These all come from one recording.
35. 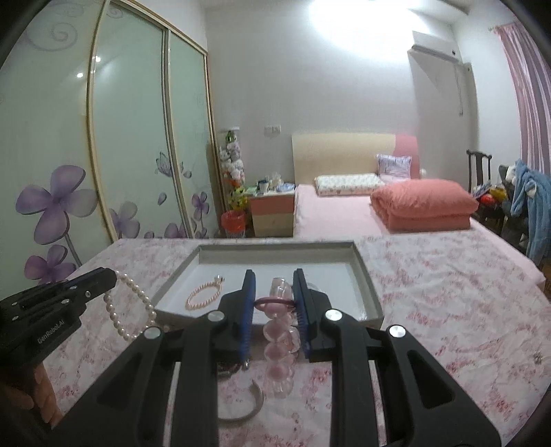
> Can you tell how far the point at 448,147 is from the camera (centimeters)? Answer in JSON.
{"answer_cm": 189.9}
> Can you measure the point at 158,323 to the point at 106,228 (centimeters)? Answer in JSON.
{"answer_cm": 91.1}
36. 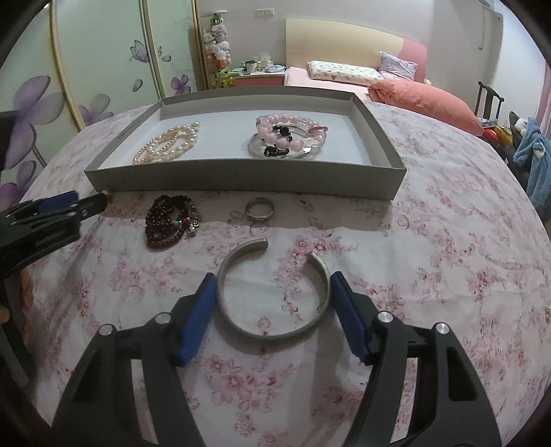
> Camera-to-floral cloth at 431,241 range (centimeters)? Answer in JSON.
{"answer_cm": 13.9}
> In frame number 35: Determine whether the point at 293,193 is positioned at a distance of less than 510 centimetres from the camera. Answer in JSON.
{"answer": true}
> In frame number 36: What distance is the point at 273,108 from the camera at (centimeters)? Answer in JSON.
{"answer_cm": 28.7}
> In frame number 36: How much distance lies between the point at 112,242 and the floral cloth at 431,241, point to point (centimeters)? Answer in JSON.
{"answer_cm": 27.3}
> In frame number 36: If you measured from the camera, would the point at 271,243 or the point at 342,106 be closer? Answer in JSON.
{"answer": "point at 271,243"}
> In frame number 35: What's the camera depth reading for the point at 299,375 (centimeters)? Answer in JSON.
{"answer_cm": 18.9}
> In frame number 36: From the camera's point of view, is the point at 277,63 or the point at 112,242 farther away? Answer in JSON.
{"answer": "point at 277,63"}
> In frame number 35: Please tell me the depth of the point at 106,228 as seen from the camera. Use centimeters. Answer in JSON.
{"answer_cm": 84.6}
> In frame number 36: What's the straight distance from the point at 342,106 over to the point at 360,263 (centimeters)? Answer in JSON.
{"answer_cm": 25.7}
